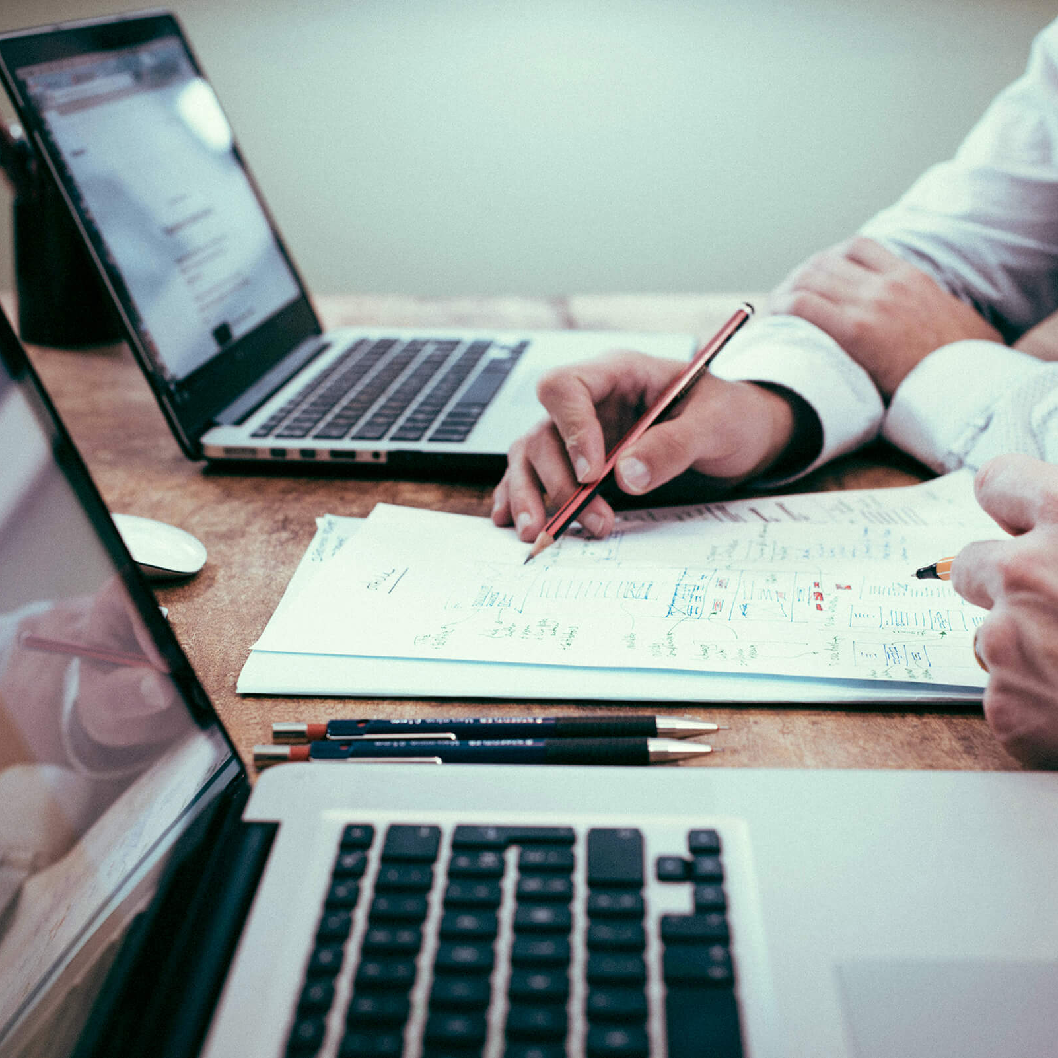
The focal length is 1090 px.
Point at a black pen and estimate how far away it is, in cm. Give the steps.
Pixel: (489, 751)
Edges: (254, 751), (710, 748)
Apparent size = √((710 - 254)² + (751 - 748)²) = 456 px
True size ≈ 13.4 cm
Distance from the camera = focal length · true size / apparent size = 1090 · 13.4 / 456 = 32.0 cm
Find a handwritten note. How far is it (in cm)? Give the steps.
Pixel: (663, 590)
Edges: (276, 615), (973, 609)
Apparent size = √((973 - 276)² + (615 - 609)²) = 697 px
True size ≈ 25.3 cm
Distance from the camera = focal length · true size / apparent size = 1090 · 25.3 / 697 = 39.6 cm
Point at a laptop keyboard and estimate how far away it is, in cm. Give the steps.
Pixel: (397, 391)
Edges: (254, 430), (526, 347)
Apparent size = √((526 - 254)² + (430 - 347)²) = 284 px
True size ≈ 15.0 cm
Distance from the camera = focal length · true size / apparent size = 1090 · 15.0 / 284 = 57.6 cm
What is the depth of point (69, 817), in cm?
27.1
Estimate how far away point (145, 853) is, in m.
0.28
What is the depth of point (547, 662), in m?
0.36
